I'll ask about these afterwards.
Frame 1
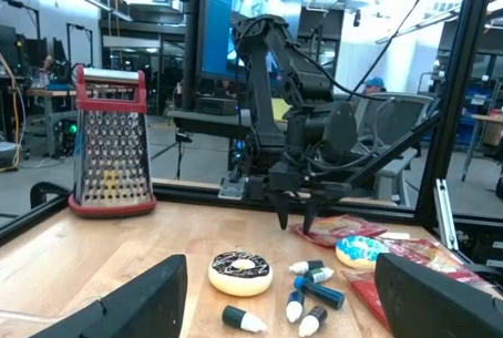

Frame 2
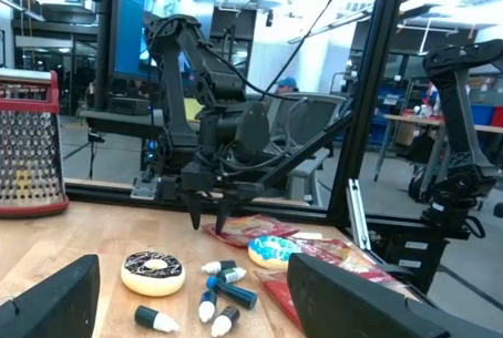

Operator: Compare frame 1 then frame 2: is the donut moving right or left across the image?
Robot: left
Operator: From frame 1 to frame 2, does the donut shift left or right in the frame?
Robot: left
